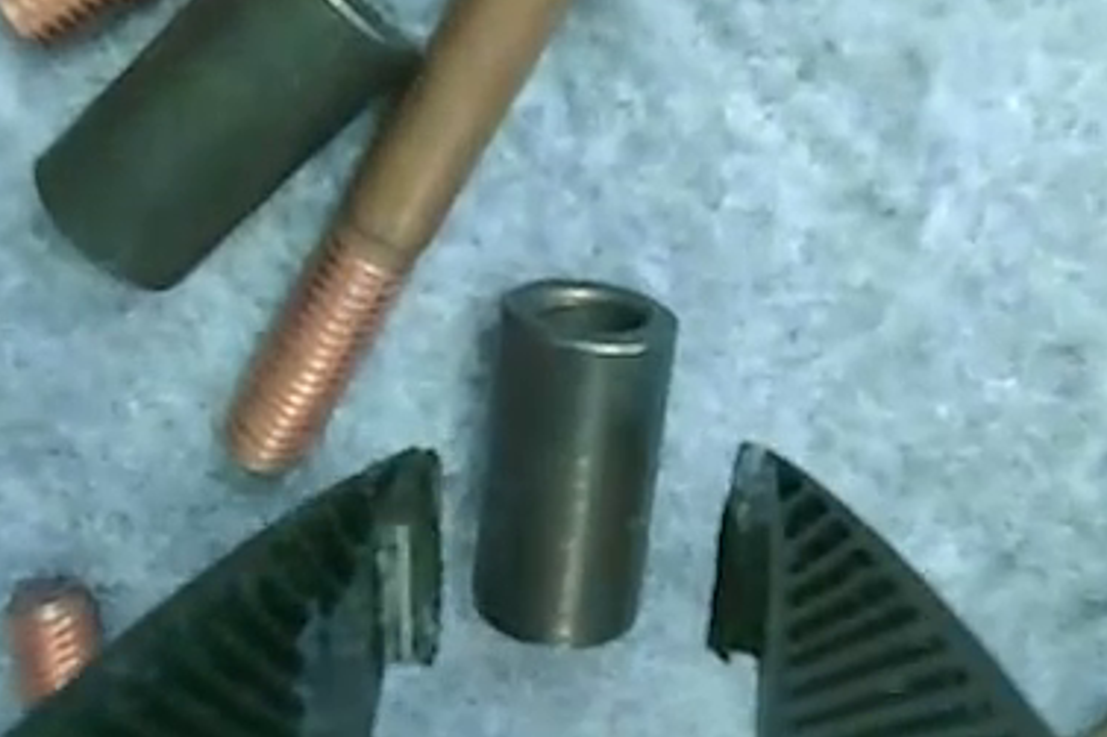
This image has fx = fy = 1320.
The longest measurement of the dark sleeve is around 37 mm.
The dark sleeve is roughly 17 mm across.
